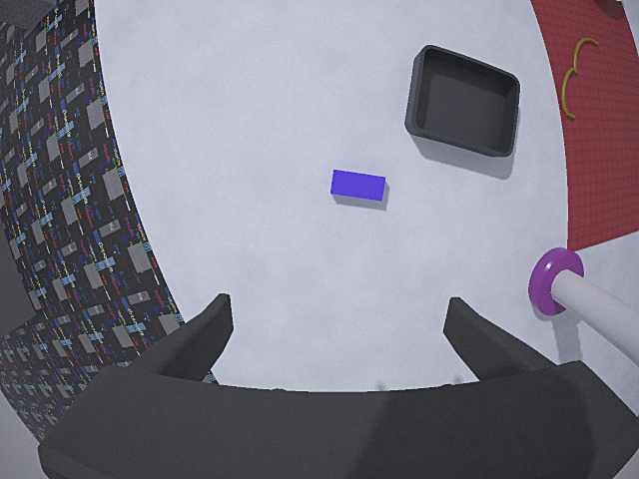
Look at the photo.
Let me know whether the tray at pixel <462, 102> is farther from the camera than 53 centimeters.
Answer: No
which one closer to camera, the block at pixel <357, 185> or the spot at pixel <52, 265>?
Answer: The block at pixel <357, 185>
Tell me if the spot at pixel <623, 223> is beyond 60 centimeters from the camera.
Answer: No
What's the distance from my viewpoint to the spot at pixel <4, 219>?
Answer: 120.9 centimeters
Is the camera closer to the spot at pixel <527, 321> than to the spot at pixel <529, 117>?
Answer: No
